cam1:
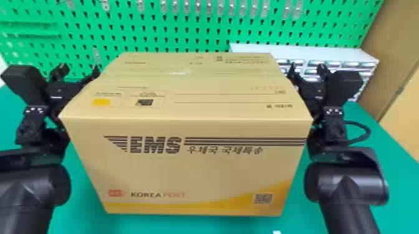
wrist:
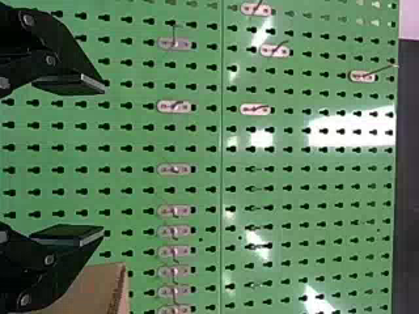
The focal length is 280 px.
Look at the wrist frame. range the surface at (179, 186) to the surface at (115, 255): 246 millimetres
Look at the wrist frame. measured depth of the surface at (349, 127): 820 millimetres
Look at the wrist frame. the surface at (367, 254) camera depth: 841 millimetres
